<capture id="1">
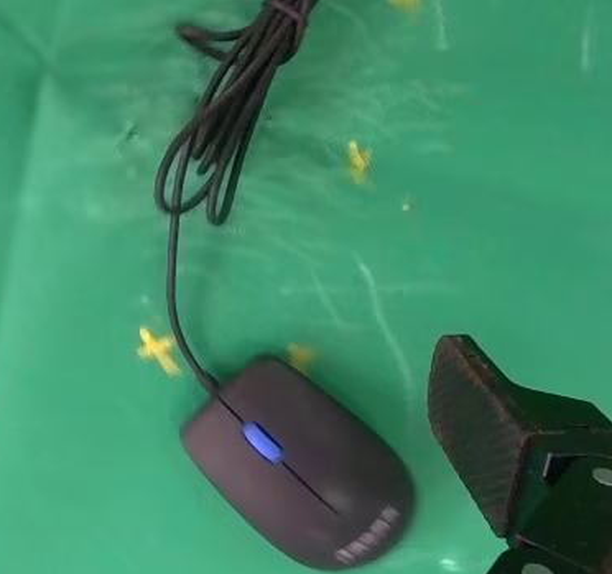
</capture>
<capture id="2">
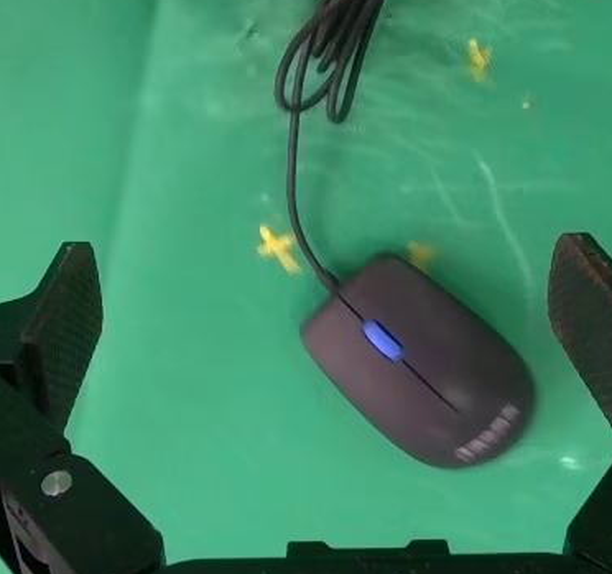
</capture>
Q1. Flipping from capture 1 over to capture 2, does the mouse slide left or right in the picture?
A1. right

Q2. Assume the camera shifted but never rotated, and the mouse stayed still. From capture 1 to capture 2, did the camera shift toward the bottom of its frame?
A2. yes

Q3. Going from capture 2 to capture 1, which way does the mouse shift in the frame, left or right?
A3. left

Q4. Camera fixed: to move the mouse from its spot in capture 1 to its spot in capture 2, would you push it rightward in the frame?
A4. yes

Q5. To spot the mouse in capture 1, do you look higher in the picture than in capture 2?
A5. no

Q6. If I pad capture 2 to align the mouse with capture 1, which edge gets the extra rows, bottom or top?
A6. top

